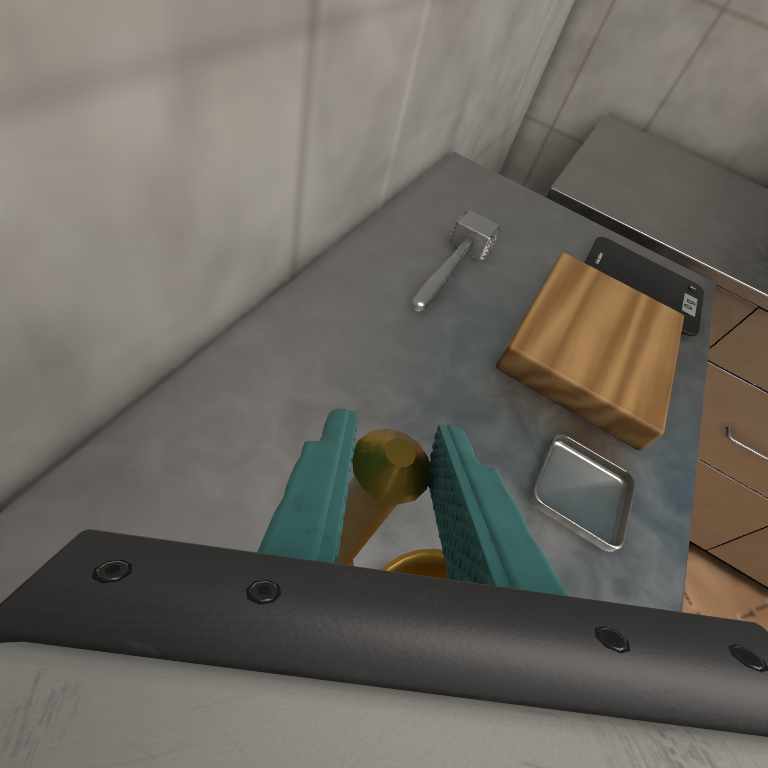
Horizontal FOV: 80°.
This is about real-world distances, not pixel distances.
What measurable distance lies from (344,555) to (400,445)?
0.09 metres

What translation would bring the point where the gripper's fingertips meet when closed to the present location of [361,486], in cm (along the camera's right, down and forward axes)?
(-1.2, 1.3, -1.9)

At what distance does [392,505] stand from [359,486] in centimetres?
1.4

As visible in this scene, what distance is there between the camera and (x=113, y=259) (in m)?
0.37

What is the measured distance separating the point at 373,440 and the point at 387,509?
3.2 cm

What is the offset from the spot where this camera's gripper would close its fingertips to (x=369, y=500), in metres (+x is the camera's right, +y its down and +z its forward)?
(-0.009, 0.020, -0.008)

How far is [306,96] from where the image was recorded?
1.553 ft

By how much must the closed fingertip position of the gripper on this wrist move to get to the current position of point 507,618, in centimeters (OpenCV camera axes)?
(1.4, 1.0, -11.8)

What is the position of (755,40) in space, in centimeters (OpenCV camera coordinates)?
(92.7, -85.7, 113.7)

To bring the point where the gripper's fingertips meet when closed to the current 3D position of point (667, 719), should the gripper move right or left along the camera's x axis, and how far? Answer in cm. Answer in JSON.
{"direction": "right", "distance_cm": 3.1}

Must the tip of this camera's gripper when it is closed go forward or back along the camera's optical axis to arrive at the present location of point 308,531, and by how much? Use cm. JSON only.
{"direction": "back", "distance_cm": 8.8}

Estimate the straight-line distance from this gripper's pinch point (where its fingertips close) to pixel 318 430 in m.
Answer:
0.34

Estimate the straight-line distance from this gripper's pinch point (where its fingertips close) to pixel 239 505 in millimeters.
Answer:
317

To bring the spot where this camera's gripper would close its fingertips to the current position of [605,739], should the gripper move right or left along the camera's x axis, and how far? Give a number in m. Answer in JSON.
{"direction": "right", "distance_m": 0.021}

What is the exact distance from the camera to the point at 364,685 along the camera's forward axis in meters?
0.05

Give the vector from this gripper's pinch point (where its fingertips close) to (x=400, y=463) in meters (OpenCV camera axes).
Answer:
(0.002, 0.004, -0.020)

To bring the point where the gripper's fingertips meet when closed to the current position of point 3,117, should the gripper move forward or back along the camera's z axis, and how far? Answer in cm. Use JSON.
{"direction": "forward", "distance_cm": 7.0}

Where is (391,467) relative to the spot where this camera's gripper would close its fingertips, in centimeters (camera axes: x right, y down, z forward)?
(-0.1, 0.5, -2.1)

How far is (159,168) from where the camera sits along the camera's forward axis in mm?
362

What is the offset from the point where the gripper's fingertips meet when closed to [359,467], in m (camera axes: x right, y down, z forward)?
(-0.013, 0.006, -0.017)
